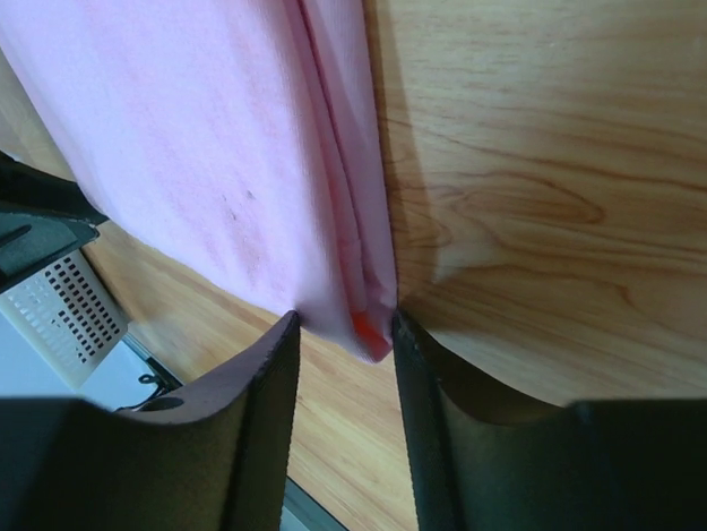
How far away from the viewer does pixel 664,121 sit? ~6.7 cm
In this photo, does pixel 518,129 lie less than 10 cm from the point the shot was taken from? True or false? true
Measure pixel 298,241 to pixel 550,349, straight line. ~7.3 cm
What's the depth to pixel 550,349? ~11.1 cm
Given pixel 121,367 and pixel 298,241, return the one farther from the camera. pixel 121,367
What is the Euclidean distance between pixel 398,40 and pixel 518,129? ~3.1 cm
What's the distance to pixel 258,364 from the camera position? ~9.6 cm
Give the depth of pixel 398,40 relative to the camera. ~9.0 cm
